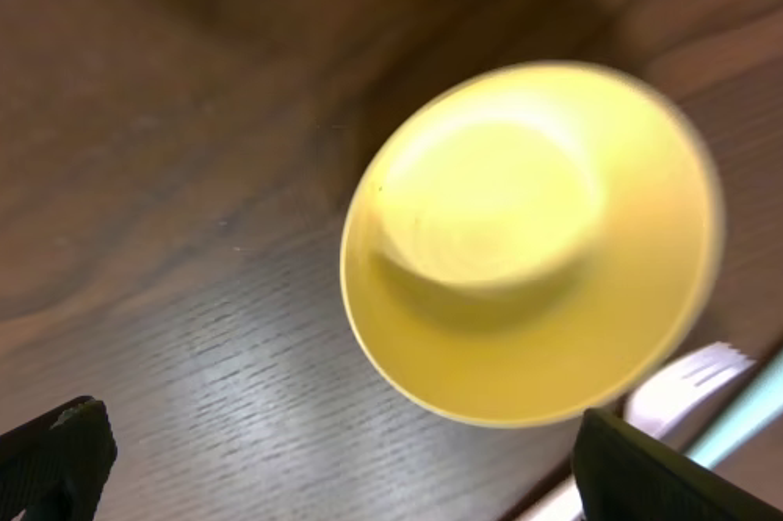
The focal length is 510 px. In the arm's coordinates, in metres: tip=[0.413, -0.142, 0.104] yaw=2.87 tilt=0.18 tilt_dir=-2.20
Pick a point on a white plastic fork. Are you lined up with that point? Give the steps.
White plastic fork: at (692, 377)
Where the gripper would land: (319, 270)
Error right in the picture: about 0.168 m
Error up in the picture: about -0.052 m
Picture right, in the arm's axes = (cos(yaw), sin(yaw)) = (cos(2.87), sin(2.87)) = (-0.963, 0.268)
Picture up, in the arm's axes = (-sin(yaw), cos(yaw)) = (-0.268, -0.963)
Move = error right * picture right + error up * picture up = 0.168 * (-0.963, 0.268) + (-0.052) * (-0.268, -0.963) = (-0.148, 0.095) m
New position = tip + move = (0.413, -0.142) + (-0.148, 0.095) = (0.265, -0.047) m
Length of the move = sqrt((-0.148)^2 + 0.095^2) = 0.176 m
Lined up (within 0.02 m)? 0.176 >= 0.02, so no
